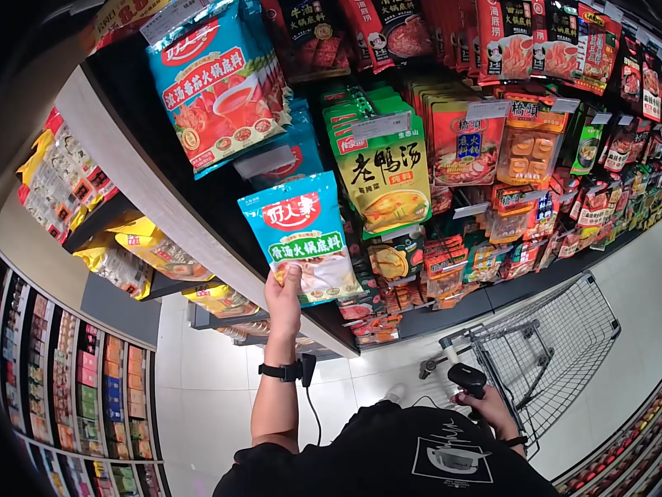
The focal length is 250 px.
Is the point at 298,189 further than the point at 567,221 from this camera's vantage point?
No

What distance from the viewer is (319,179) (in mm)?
395

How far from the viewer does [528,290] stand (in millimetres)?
1336

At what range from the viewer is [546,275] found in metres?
1.305

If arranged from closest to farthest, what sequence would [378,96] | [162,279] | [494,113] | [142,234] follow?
1. [494,113]
2. [142,234]
3. [378,96]
4. [162,279]

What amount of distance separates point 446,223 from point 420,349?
2.900 ft

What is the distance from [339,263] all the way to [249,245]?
20.7 cm

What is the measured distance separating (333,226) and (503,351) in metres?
1.127

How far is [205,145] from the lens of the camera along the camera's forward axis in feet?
1.036

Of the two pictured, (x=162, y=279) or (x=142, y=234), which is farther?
(x=162, y=279)

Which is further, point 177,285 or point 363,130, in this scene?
point 177,285

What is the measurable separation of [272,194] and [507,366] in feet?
4.093

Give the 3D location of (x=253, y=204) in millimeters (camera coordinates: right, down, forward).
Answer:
(-130, -74, 407)

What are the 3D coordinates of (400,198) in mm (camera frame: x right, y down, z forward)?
(148, -108, 526)

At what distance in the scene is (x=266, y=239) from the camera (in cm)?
43.4

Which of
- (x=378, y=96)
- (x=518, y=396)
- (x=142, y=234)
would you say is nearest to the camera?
(x=142, y=234)

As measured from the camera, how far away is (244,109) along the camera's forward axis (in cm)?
29.4

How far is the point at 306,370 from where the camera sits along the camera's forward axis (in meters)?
0.480

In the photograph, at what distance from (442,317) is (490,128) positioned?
1.257m

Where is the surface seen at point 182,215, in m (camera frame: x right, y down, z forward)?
(-0.239, -0.052, 0.356)

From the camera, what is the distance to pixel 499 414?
1.245ft

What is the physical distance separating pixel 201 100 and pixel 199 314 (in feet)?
2.693

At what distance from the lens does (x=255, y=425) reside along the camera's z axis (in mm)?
398
